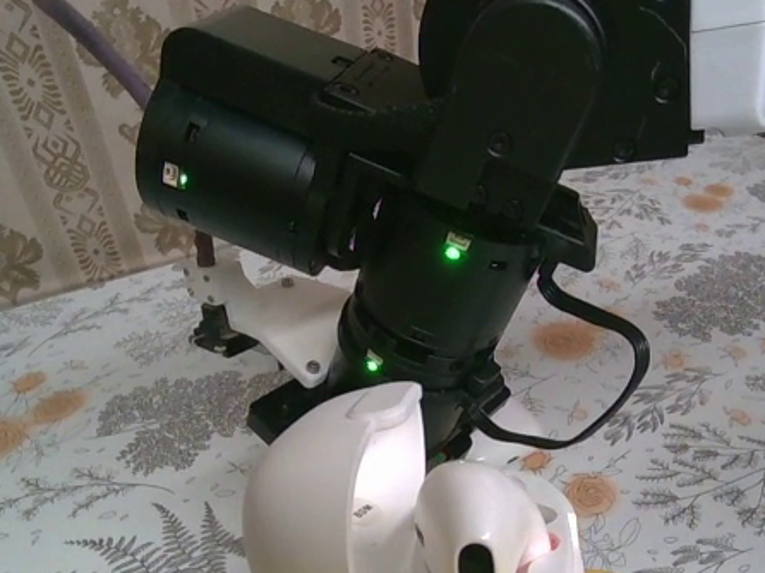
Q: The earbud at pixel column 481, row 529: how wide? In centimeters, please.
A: About 1.3 centimeters.
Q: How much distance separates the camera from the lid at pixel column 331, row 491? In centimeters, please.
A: About 6.5 centimeters.
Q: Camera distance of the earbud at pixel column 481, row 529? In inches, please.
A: The depth is 2.5 inches.
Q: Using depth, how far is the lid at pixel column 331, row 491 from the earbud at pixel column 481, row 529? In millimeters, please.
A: It comes to 15 millimeters.
